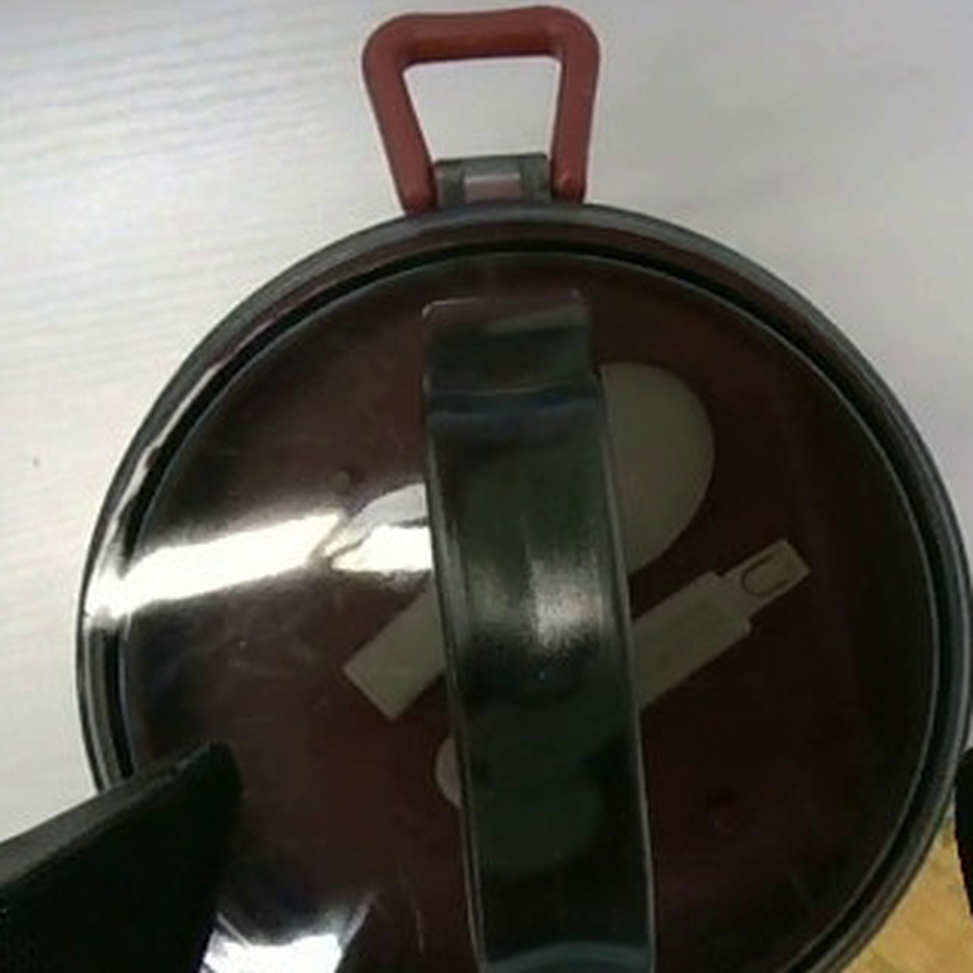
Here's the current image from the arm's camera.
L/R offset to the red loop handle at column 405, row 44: Left: 30 mm.
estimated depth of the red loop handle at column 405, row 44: 191 mm.
